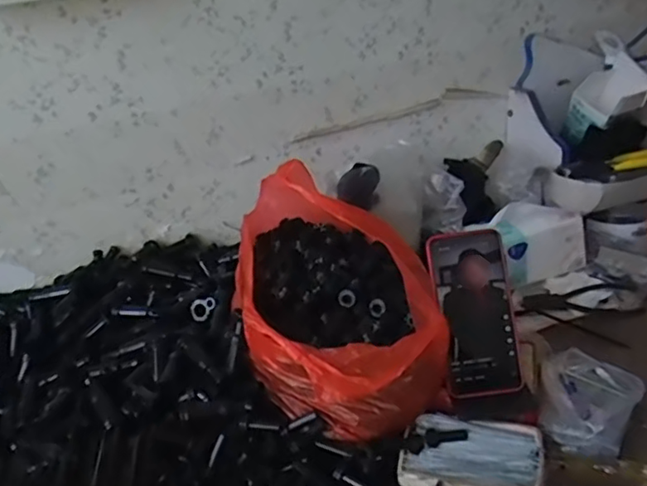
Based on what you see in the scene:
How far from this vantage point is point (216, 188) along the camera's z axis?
33.54 inches

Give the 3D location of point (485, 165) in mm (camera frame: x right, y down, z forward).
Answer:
(254, -121, 929)

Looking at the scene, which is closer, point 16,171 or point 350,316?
point 350,316

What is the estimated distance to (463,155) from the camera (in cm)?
98.1

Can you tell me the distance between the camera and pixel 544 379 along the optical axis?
0.639 meters

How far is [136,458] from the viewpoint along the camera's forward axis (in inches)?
20.97

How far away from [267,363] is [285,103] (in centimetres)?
41.5

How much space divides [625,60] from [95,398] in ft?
2.994

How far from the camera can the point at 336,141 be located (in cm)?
89.8

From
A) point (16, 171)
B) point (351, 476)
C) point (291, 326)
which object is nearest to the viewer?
point (351, 476)

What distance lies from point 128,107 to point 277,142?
0.208 metres

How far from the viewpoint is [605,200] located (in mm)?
863

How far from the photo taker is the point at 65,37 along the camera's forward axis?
0.710 m

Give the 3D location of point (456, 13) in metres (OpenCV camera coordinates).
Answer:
(0.198, -0.343, 0.889)

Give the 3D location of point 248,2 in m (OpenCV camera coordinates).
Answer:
(-0.098, -0.313, 0.776)

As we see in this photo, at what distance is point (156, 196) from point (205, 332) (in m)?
0.265

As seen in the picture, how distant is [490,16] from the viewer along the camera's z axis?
35.86 inches

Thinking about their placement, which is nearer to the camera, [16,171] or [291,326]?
[291,326]

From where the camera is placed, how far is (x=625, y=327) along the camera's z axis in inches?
29.71

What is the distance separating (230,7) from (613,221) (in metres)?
0.623

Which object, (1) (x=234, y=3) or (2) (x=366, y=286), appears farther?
(1) (x=234, y=3)

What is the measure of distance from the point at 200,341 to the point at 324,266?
153 millimetres

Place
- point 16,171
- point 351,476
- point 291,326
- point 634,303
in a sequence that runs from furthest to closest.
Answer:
point 634,303 → point 16,171 → point 291,326 → point 351,476
